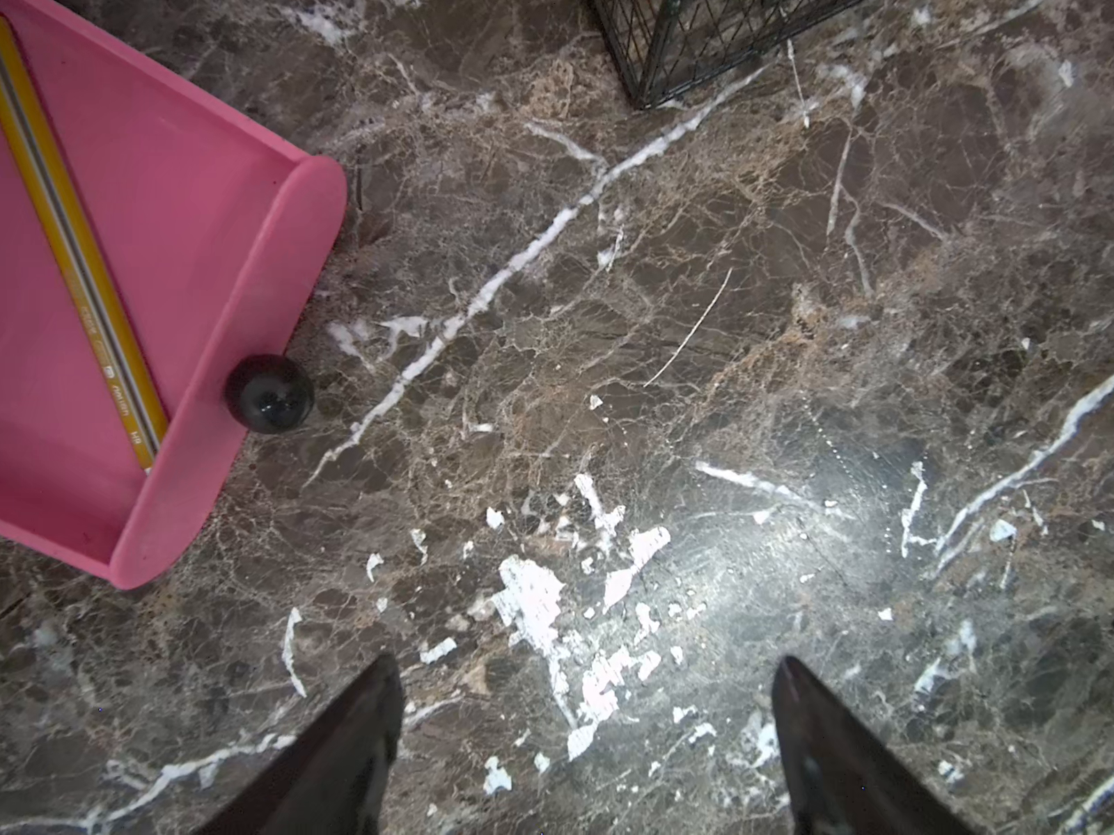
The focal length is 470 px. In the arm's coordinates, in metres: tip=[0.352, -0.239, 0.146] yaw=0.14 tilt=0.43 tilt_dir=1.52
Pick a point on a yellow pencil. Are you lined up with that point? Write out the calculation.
Yellow pencil: pixel (87, 273)
Spot straight below the gripper: (562, 513)
Error right in the picture ≈ -0.194 m
Error up in the picture ≈ 0.101 m
Picture right, in the arm's axes = (cos(yaw), sin(yaw)) = (cos(0.14), sin(0.14)) = (0.990, 0.140)
Picture up, in the arm's axes = (-sin(yaw), cos(yaw)) = (-0.140, 0.990)
Move = error right · picture right + error up · picture up = -0.194 · (0.990, 0.140) + 0.101 · (-0.140, 0.990) = (-0.206, 0.073) m
Goal = tip + move = (0.352, -0.239) + (-0.206, 0.073) = (0.146, -0.166) m
Distance to move = √((-0.206)² + 0.073²) = 0.219 m
Lined up (within 0.02 m)? 0.219 ≥ 0.02, so no
